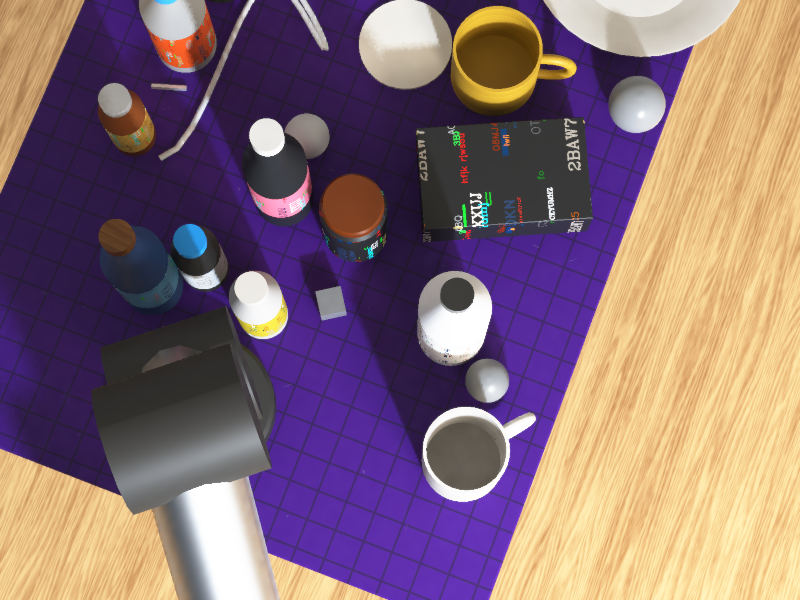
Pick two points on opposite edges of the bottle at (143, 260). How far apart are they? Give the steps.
True span ≈ 5.8 cm
Edges: (111, 283), (164, 247)
Span in pixels = √((164 − 111)² + (283 − 247)²) = 64 px
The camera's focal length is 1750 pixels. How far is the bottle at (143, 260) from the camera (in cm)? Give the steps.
Depth = focal length × true span / span in pixels = 1750 × 5.8 / 64 = 158.6 cm
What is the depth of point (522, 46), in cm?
177.8
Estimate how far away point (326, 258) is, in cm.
174.5
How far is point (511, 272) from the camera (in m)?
1.742
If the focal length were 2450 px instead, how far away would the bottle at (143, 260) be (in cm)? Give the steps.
Depth = focal length × true span / span in pixels = 2450 × 5.8 / 64 = 222.0 cm
